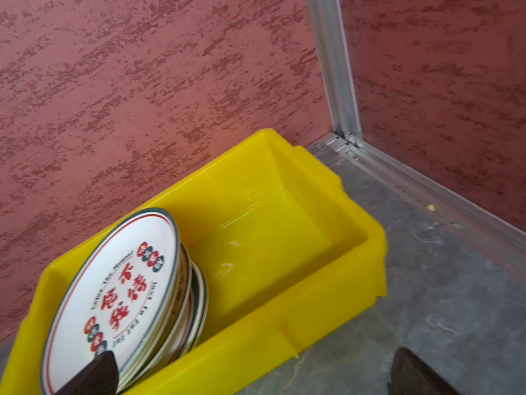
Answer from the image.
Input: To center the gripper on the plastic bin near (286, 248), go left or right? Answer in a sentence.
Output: The side of the gripper that the plastic bin near (286, 248) is on is the right.
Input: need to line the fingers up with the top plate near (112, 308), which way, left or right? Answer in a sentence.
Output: Horizontally, the top plate near (112, 308) is offset from the gripper to the left.
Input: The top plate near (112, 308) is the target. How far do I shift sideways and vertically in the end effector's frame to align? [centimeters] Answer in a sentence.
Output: The sideways and vertical offset from the gripper's axis to the top plate near (112, 308) is 15.1 centimeters left and 14.4 centimeters down.
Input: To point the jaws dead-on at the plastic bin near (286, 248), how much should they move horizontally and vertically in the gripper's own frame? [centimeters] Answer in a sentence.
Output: To center the plastic bin near (286, 248) on the tool axis, the gripper moves 5.0 centimeters right and 11.4 centimeters down.
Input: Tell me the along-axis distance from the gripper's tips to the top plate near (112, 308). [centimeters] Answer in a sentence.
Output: The approach depth from the fingertips to the top plate near (112, 308) is about 17.0 centimeters.
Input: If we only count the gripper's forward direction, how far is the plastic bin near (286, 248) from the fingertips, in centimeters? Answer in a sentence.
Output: For the fingertips to be even with the plastic bin near (286, 248), the arm must advance 23.5 centimeters.
